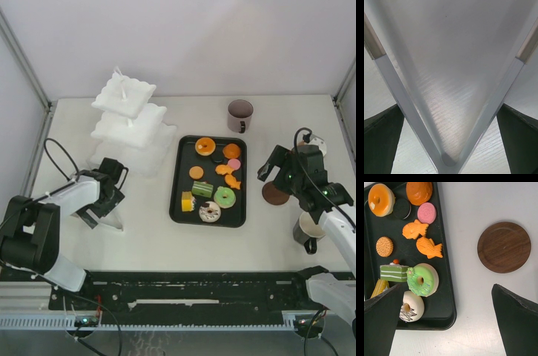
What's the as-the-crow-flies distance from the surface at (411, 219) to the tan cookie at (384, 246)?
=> 93mm
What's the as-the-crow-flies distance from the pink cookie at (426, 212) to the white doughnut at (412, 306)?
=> 198mm
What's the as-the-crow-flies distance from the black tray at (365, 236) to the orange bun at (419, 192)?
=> 194mm
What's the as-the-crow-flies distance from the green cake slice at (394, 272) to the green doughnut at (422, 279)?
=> 68mm
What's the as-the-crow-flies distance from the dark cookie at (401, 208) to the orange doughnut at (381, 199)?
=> 48mm
